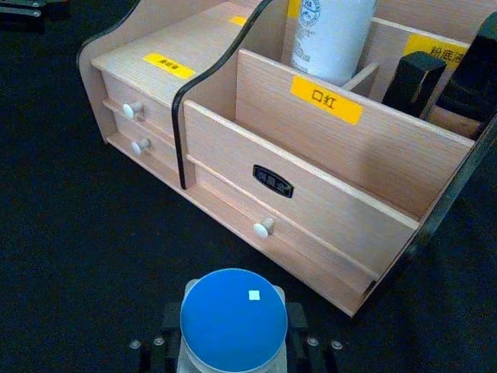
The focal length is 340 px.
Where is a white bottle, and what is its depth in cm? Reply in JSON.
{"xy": [334, 26], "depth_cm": 19.6}
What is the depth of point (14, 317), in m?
0.23
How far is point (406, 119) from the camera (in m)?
0.19
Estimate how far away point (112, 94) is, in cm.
29.5
